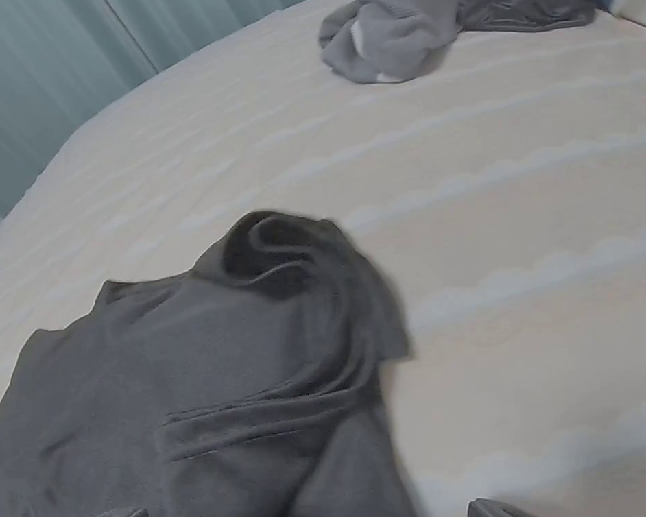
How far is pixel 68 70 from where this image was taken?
1.35 meters

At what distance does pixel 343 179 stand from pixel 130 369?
0.18 metres

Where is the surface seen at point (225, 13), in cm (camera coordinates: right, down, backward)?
(-36.2, -99.3, -128.6)

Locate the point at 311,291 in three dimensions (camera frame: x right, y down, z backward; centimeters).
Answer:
(-0.5, 1.4, -15.6)

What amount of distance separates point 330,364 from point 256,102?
15.26 inches

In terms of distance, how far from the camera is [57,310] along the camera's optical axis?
294 mm

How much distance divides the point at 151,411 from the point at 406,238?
0.512 ft

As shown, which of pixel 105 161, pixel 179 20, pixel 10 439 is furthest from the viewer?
pixel 179 20

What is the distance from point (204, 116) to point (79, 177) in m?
0.35

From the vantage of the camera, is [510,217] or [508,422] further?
[510,217]

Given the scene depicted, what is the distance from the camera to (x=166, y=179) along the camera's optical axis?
0.38 metres

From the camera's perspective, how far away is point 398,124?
0.898 ft

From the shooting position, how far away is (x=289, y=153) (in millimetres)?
301

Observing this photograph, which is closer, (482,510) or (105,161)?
(482,510)

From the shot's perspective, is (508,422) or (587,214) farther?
(587,214)

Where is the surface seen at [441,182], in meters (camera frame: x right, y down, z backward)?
(0.071, -0.047, -0.213)

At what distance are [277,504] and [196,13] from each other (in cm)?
166.5

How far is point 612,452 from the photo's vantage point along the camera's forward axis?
9.1 cm

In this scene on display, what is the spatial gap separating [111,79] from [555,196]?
1.82 m

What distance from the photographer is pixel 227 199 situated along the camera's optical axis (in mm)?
289

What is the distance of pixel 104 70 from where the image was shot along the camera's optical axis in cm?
138.4

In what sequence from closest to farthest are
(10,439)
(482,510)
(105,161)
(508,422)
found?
(482,510) < (508,422) < (10,439) < (105,161)

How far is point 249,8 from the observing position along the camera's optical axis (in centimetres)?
128.2
